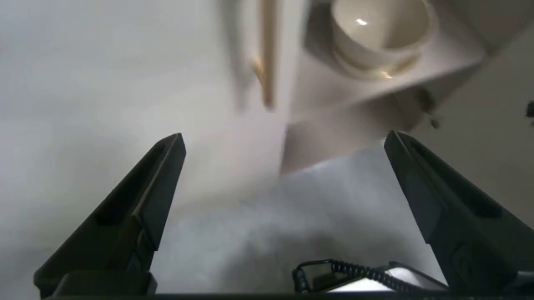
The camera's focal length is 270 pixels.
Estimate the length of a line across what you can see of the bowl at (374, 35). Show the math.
Real span ≈ 14.0 cm
Opposite edges: (333, 35), (433, 35)
Span in pixels = 433 - 333 = 100 px
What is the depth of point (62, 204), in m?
0.322
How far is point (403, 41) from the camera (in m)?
0.422
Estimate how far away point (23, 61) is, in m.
0.145
